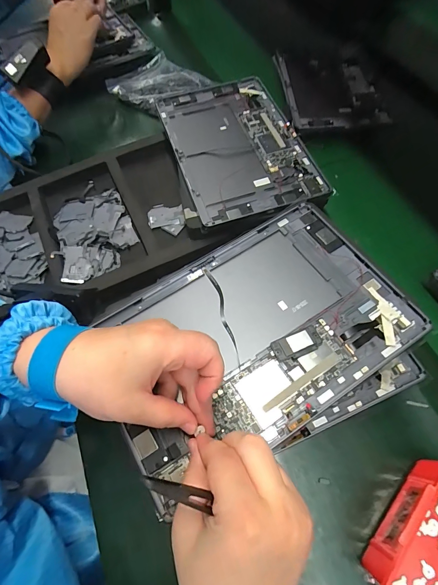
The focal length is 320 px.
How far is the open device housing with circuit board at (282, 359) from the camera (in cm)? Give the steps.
Endpoints: (121, 434), (400, 290)
Actual size ≈ 27.2 cm
Apparent size = √((400 - 121)² + (434 - 290)²) = 314 px
Depth = focal length · actual size / apparent size = 320 · 27.2 / 314 = 27.7 cm
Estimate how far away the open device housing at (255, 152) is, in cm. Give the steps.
Endpoints: (225, 82), (269, 213)
Actual size ≈ 18.8 cm
Apparent size = √((269 - 225)² + (213 - 82)²) = 138 px
Depth = focal length · actual size / apparent size = 320 · 18.8 / 138 = 43.6 cm
